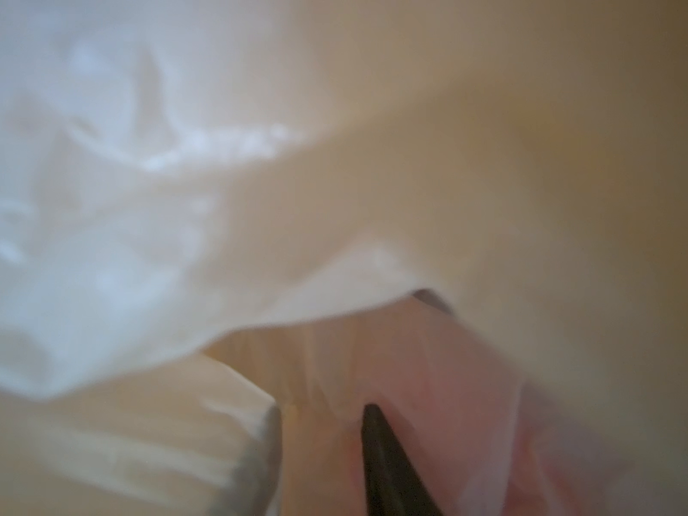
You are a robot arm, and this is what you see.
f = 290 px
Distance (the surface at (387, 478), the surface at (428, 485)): 1.5 inches
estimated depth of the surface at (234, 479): 3.6 inches
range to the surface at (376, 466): 3.0 inches
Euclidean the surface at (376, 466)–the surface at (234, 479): 2.0 inches
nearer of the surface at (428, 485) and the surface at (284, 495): the surface at (428, 485)
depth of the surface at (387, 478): 2.7 inches
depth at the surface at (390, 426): 3.3 inches
